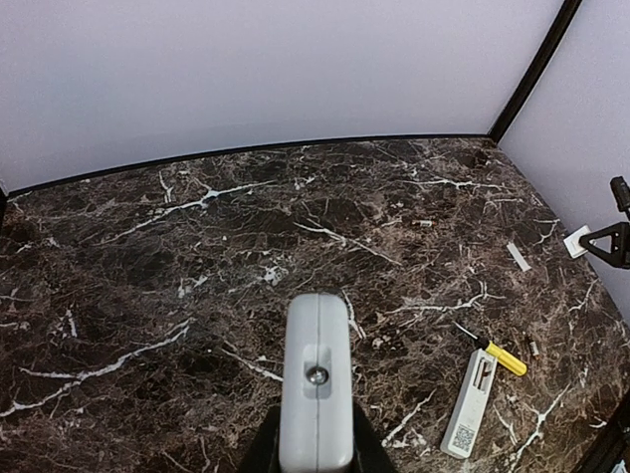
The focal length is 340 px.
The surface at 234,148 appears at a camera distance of 0.593 metres.
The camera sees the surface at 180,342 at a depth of 0.355 metres.
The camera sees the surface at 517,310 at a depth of 0.489 metres.
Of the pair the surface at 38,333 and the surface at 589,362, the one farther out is the surface at 589,362.
